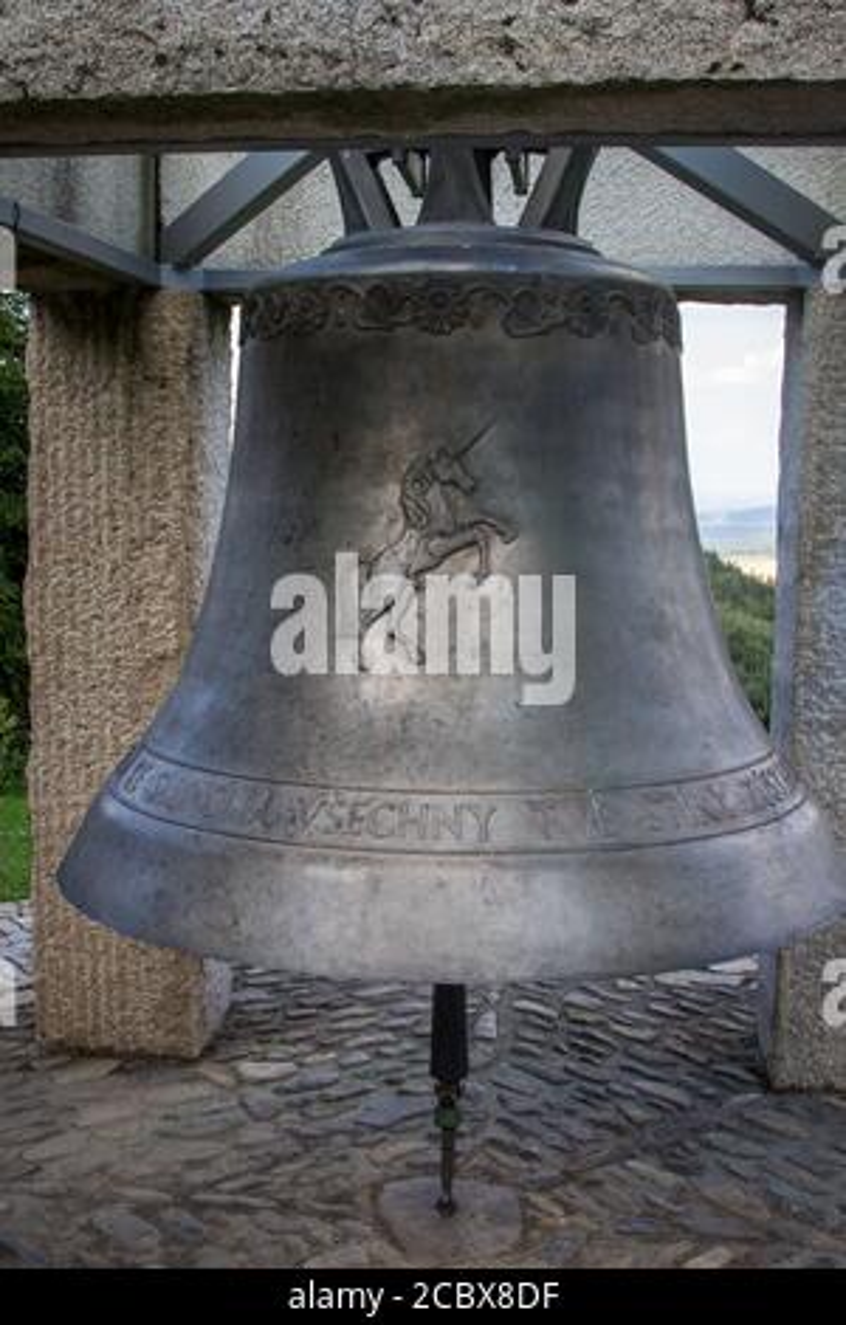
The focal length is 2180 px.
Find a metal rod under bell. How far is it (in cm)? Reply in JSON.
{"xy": [449, 1078], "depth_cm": 438.1}
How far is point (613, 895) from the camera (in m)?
3.18
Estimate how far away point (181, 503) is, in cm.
590.2
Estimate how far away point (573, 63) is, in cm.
303.4
